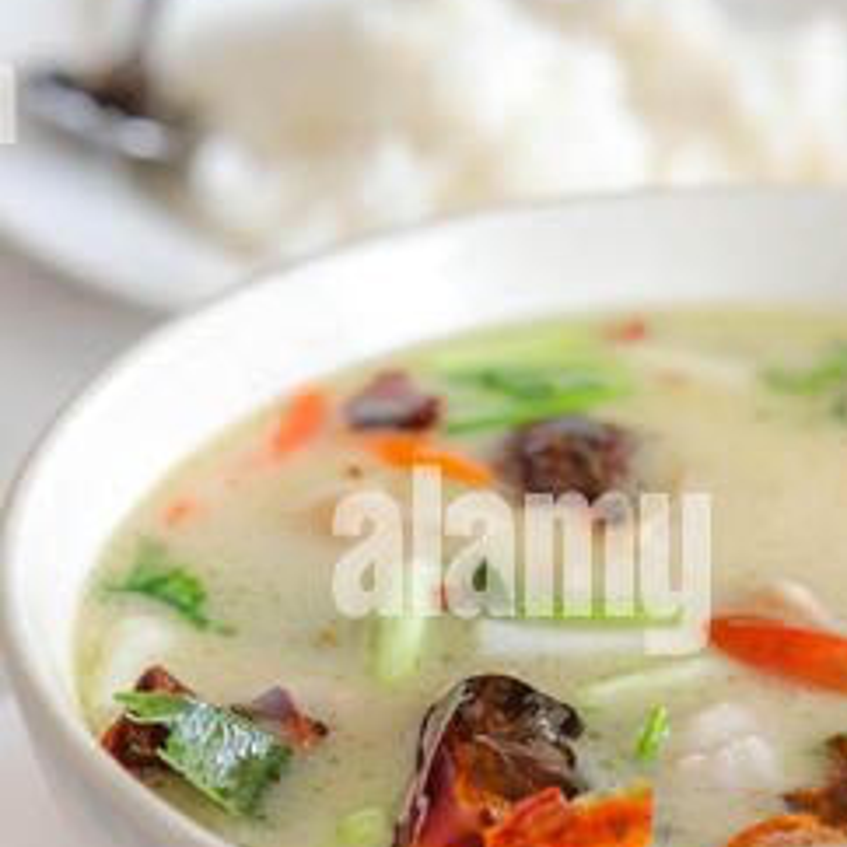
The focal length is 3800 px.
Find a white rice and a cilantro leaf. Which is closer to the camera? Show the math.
White rice: pixel (537, 106), depth ≈ 83.6 cm
Cilantro leaf: pixel (215, 750), depth ≈ 49.4 cm
Comparison: 49.4 < 83.6
Answer: cilantro leaf
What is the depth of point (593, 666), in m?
0.524
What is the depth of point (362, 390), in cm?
59.8
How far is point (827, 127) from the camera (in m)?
0.847
